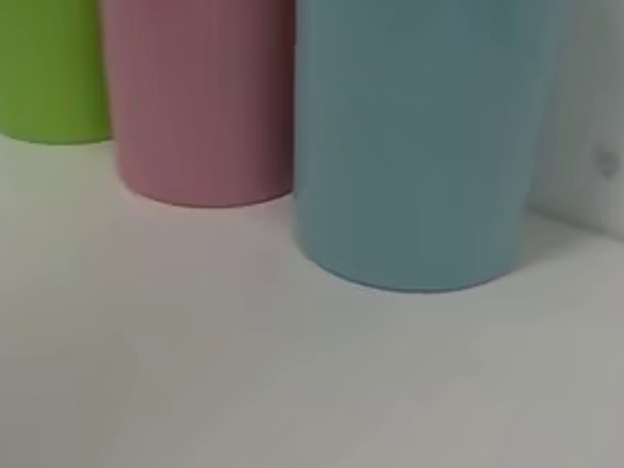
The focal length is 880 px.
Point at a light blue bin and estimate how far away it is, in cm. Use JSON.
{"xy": [430, 30], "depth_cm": 44.2}
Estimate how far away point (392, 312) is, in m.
0.511
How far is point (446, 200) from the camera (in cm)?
50.1
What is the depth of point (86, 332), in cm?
49.1
